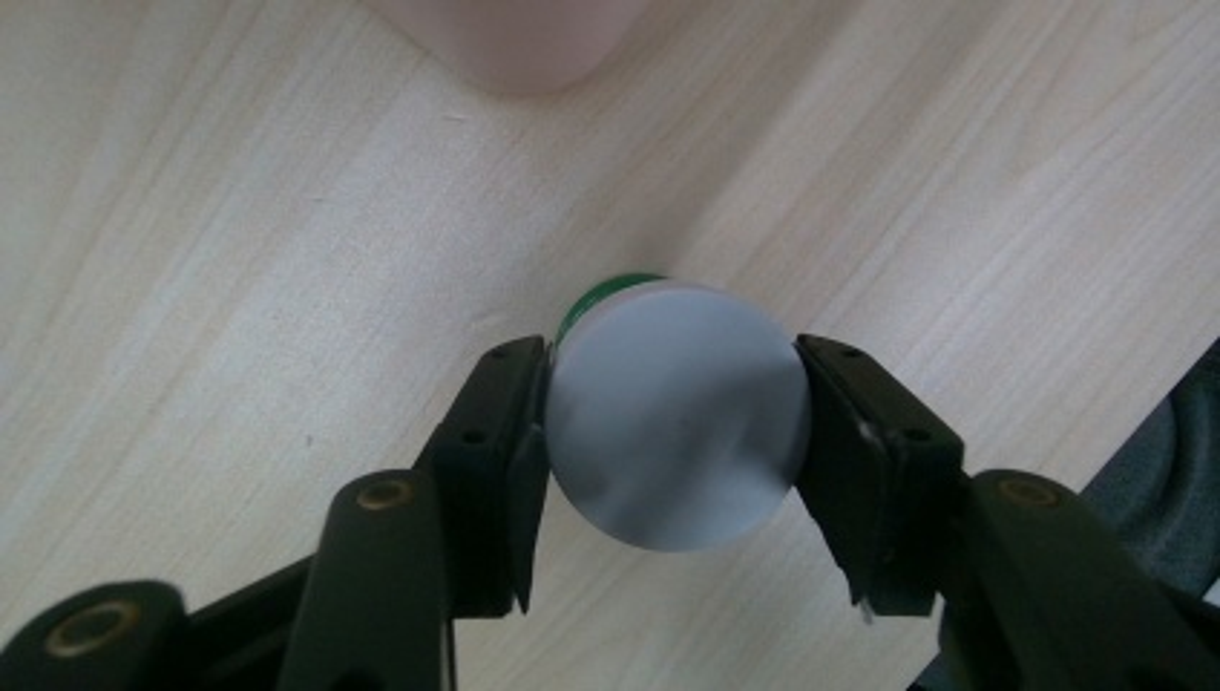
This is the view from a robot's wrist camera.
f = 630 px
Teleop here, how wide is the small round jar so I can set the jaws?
3.8 cm
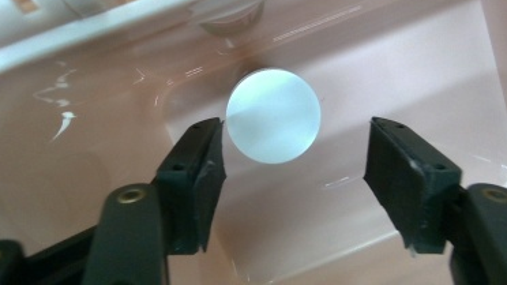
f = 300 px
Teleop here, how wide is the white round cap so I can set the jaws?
4.0 cm
